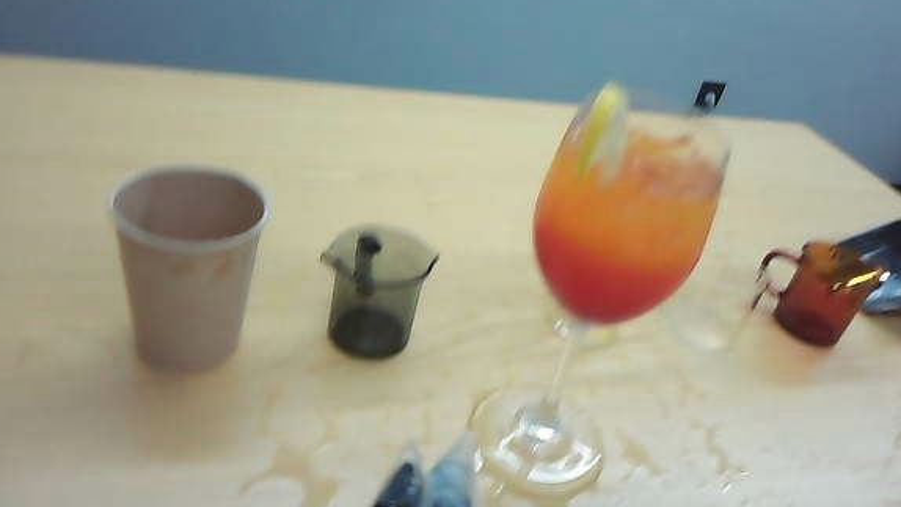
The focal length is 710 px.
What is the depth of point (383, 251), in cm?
43.8
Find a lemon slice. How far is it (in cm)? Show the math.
Position in the image: (605, 127)
Edge pixels: (582, 126), (624, 130)
Size in pixels = sqrt((624 - 582)^2 + (130 - 126)^2) = 42 px
Actual size ≈ 1.7 cm
Distance = focal length * actual size / size in pixels = 710 * 1.7 / 42 = 28.7 cm
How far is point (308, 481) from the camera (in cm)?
34.4
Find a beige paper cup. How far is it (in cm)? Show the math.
Position in the image: (189, 222)
Edge pixels: (188, 167), (188, 369)
Size in pixels = 369 - 167 = 202 px
Actual size ≈ 10.7 cm
Distance = focal length * actual size / size in pixels = 710 * 10.7 / 202 = 37.6 cm
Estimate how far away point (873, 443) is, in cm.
45.9
